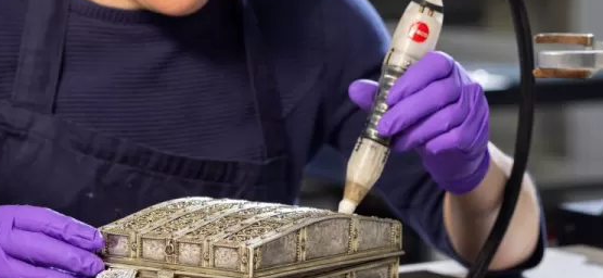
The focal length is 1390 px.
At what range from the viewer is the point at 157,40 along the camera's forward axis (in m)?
1.49

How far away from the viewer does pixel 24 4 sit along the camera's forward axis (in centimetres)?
146

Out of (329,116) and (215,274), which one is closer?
(215,274)

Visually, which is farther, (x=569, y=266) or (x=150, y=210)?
(x=569, y=266)

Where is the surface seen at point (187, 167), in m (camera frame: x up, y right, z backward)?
(-0.03, -0.12, -1.44)

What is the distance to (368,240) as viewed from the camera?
1131mm

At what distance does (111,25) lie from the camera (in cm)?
147

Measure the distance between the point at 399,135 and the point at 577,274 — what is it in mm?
364

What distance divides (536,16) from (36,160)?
4010 millimetres

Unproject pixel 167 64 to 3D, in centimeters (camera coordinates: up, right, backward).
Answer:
(8, -14, -149)

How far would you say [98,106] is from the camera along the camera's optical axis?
4.73 ft

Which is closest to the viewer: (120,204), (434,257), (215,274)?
(215,274)

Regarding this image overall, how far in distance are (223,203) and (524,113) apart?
1.00 feet

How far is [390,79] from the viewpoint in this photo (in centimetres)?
124

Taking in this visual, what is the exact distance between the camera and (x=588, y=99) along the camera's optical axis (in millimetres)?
3364

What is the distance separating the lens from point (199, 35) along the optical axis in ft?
4.97

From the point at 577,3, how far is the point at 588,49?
395 cm

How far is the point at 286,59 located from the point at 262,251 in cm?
56

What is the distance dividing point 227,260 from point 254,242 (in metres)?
0.03

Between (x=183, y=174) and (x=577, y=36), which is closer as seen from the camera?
(x=577, y=36)

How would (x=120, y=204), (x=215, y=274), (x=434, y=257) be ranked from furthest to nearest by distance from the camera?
(x=434, y=257)
(x=120, y=204)
(x=215, y=274)

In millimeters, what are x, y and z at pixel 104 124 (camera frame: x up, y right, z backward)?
(15, -205, -1440)

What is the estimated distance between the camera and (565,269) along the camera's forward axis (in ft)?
5.04
